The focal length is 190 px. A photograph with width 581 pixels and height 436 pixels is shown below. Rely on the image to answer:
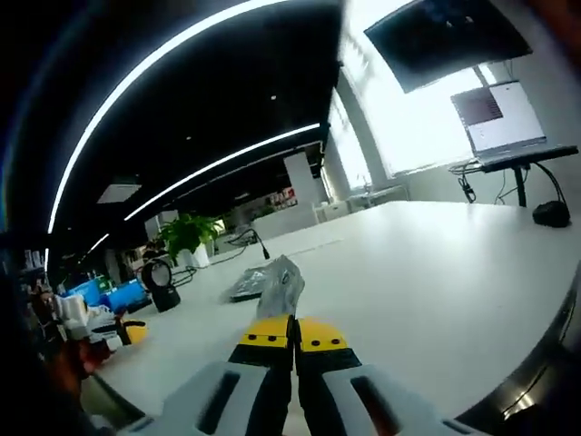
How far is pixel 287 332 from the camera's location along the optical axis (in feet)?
0.276

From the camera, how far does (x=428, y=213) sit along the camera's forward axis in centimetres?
52.6

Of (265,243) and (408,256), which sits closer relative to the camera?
(408,256)

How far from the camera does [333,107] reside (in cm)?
320.9

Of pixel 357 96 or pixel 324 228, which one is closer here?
pixel 324 228

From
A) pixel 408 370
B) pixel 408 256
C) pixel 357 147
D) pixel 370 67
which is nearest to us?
pixel 408 370

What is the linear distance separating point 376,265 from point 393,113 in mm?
1721

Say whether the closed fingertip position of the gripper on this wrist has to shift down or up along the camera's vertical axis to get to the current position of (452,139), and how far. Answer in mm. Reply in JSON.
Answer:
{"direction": "up", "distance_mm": 590}

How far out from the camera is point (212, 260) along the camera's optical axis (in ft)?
3.424

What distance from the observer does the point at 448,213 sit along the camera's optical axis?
427 mm

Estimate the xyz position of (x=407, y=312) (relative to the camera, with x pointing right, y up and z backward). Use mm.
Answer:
(113, -95, -167)

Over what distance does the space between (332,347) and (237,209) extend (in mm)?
5230

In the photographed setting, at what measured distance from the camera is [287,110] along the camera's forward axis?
3095 mm

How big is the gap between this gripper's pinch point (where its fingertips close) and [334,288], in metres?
0.175

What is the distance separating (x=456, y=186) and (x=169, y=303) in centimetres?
156.9

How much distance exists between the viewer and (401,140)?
1.498 meters

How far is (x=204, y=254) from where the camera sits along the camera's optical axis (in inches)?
38.86

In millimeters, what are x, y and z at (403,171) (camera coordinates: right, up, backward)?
(1010, 517, -1665)

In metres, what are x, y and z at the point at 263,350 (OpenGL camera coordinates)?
(-0.016, -0.054, -0.069)

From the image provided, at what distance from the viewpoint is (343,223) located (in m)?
0.880

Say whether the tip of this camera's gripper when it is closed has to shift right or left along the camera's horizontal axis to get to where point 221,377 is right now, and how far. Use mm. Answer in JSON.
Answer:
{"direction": "left", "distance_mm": 39}

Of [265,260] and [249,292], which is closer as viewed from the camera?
[249,292]

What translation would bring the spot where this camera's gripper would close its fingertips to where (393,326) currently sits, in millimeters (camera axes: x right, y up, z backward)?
(81, -48, -29)

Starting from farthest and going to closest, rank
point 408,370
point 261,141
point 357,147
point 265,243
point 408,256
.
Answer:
point 261,141 > point 357,147 > point 265,243 > point 408,256 > point 408,370

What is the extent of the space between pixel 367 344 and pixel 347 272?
192 millimetres

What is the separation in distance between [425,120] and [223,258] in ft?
5.378

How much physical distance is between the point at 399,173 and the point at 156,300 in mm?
2076
